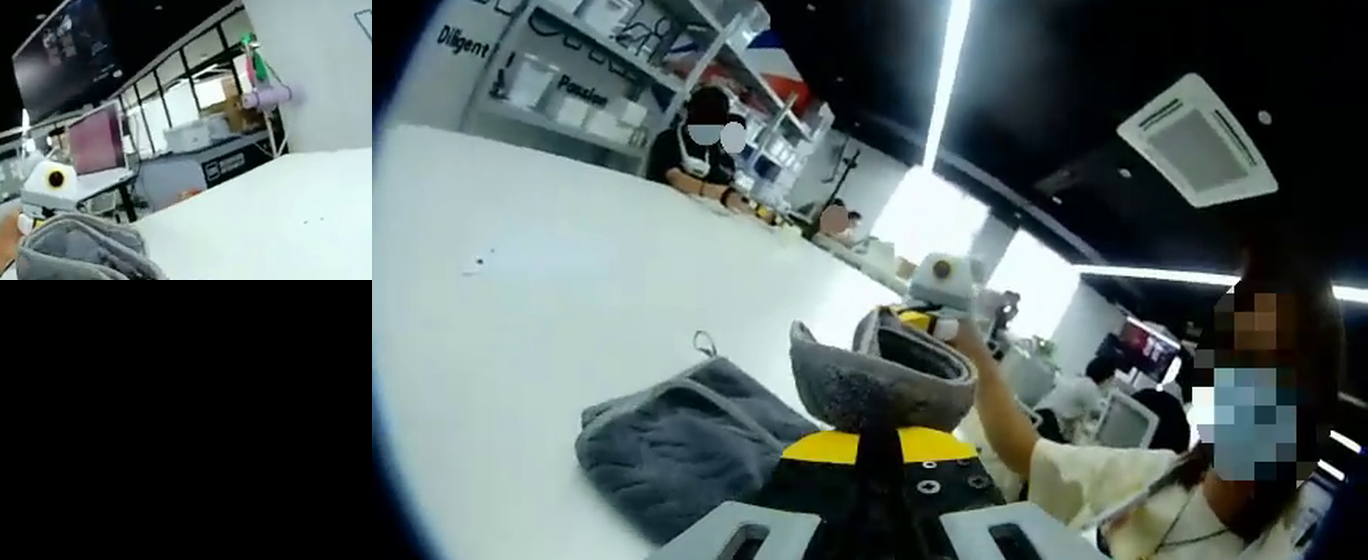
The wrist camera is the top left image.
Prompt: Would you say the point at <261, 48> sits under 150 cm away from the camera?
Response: nope

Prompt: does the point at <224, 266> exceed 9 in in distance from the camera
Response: yep

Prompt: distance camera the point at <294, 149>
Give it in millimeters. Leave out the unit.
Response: 2778

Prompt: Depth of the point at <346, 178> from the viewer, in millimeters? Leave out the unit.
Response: 641

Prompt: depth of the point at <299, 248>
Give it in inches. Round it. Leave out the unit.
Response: 15

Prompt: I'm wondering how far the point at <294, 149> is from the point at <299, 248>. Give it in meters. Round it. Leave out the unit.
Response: 2.58

